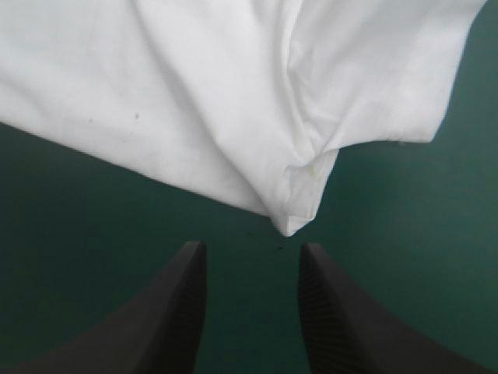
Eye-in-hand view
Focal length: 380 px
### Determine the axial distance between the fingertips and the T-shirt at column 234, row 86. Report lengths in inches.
Moving straight along its axis, the tool tip reaches the level of the T-shirt at column 234, row 86 after 4.0 inches.

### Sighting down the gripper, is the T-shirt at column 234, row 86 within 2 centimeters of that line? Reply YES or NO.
NO.

